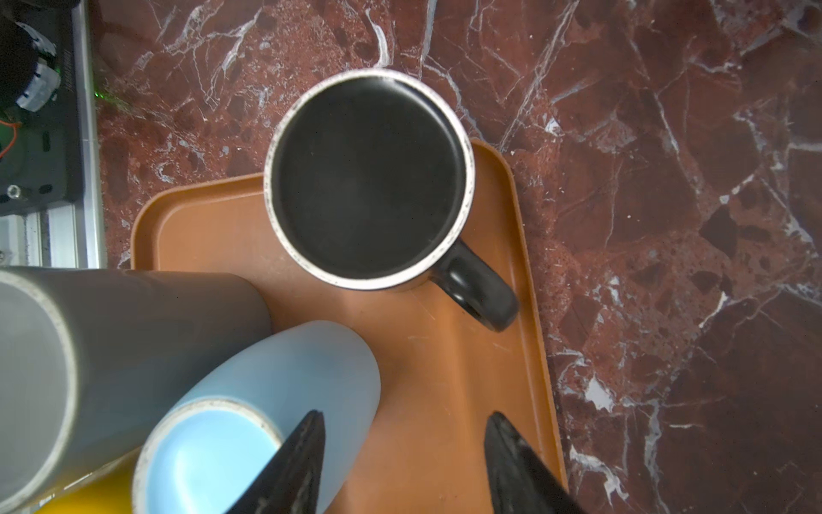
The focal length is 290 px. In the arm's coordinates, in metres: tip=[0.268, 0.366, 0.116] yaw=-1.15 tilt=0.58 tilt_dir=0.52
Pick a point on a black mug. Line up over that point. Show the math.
Black mug: at (372, 174)
Going straight down, the gripper lands at: (407, 357)
Offset right in the image ≈ -0.009 m
Offset up in the image ≈ 0.082 m
Image right, in the arm's axes = (cos(yaw), sin(yaw)) = (cos(-1.15), sin(-1.15)) = (0.408, -0.913)
Image up, in the arm's axes = (-sin(yaw), cos(yaw)) = (0.913, 0.408)
Move = offset right × image right + offset up × image up = -0.009 × (0.408, -0.913) + 0.082 × (0.913, 0.408) = (0.071, 0.042) m
New position = tip + move = (0.268, 0.366) + (0.071, 0.042) = (0.339, 0.408) m
Length of the move = √(0.071² + 0.042²) = 0.082 m
Lined up before moving (within 0.02 m)? 0.082 ≥ 0.02, so no
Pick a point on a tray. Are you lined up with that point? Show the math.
Tray: at (458, 372)
Going straight down, the gripper lands at: (407, 357)
Offset right in the image ≈ 0.034 m
Offset up in the image ≈ -0.010 m
Image right, in the arm's axes = (cos(yaw), sin(yaw)) = (cos(-1.15), sin(-1.15)) = (0.408, -0.913)
Image up, in the arm's axes = (-sin(yaw), cos(yaw)) = (0.913, 0.408)
Move = offset right × image right + offset up × image up = 0.034 × (0.408, -0.913) + (-0.010) × (0.913, 0.408) = (0.005, -0.035) m
New position = tip + move = (0.268, 0.366) + (0.005, -0.035) = (0.273, 0.331) m
Length of the move = √(0.005² + (-0.035)²) = 0.035 m
Lined up (within 0.02 m)? 0.035 ≥ 0.02, so no
